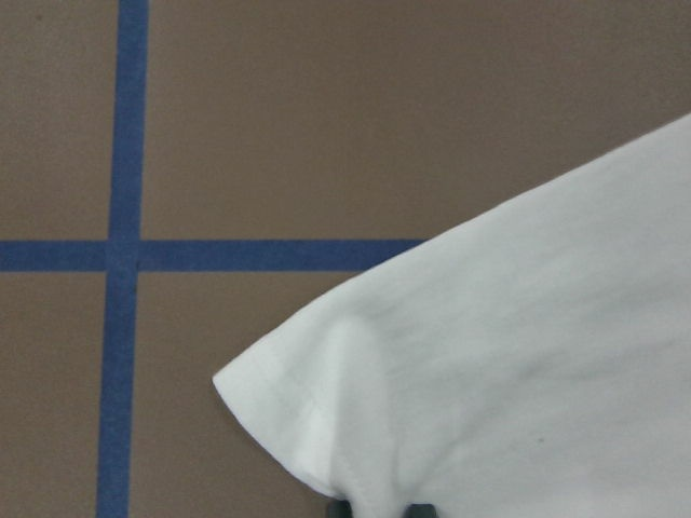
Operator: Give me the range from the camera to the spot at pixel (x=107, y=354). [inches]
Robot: 6.1
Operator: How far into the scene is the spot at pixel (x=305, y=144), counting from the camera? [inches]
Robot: 6.2
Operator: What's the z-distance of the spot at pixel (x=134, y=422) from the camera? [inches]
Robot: 6.0
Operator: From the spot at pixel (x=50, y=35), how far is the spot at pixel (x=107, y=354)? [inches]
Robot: 4.1
